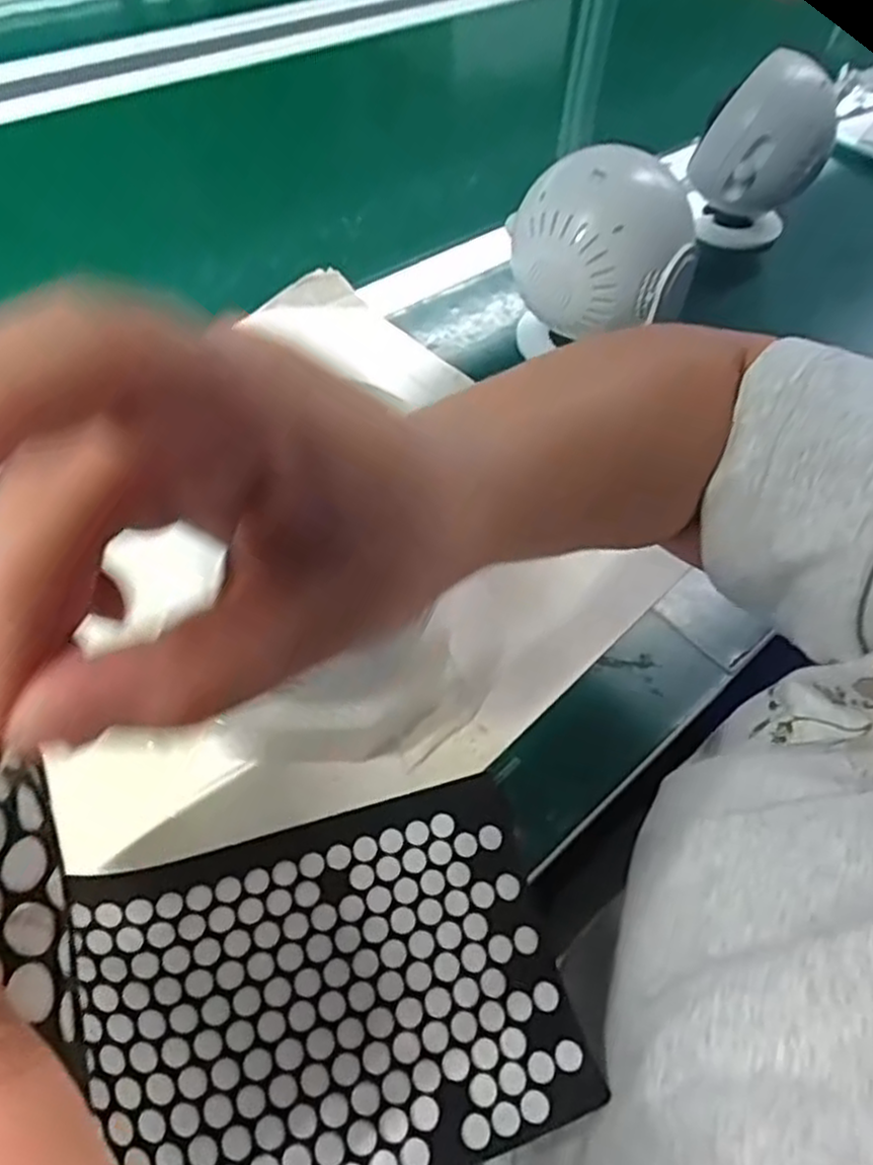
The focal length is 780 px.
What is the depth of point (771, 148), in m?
0.597
